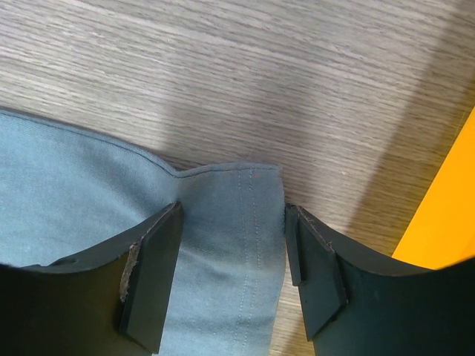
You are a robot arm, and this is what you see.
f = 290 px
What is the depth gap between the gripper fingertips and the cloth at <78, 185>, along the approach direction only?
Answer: 1.0 cm
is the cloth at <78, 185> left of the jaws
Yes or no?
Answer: yes
